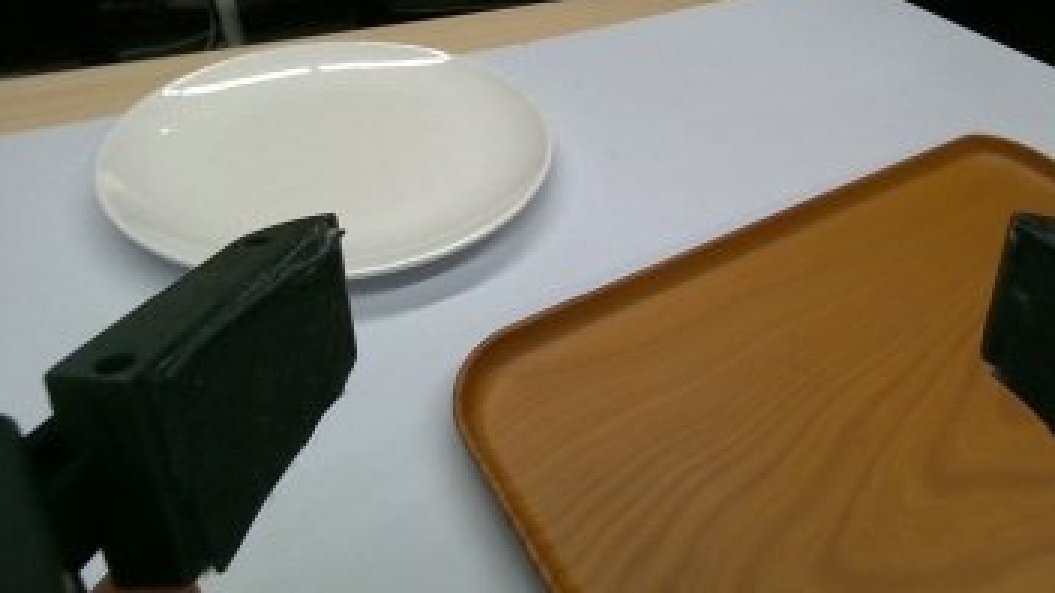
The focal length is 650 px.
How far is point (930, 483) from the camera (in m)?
0.22
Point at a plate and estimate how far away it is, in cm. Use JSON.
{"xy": [325, 151], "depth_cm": 31.6}
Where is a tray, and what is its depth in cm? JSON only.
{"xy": [825, 369], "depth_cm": 25.3}
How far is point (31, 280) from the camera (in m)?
0.24
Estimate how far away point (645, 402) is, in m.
0.23
